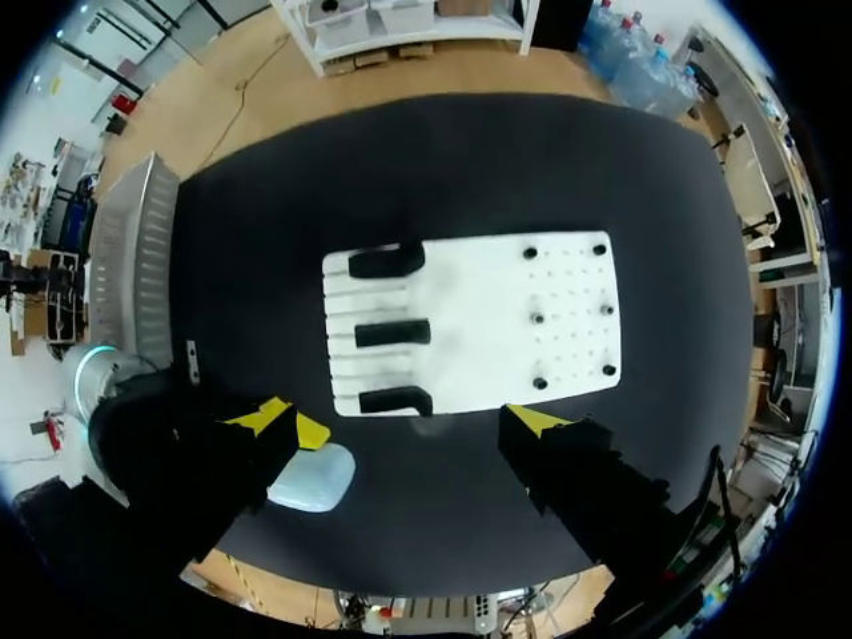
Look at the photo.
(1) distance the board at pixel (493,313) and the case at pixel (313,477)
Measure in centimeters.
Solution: Roughly 19.6 cm.
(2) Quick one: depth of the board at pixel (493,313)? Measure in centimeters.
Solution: Roughly 24.5 cm.
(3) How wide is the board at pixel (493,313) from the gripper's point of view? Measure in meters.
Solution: Roughly 0.161 m.
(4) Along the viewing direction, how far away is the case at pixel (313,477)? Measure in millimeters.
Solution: Roughly 112 mm.
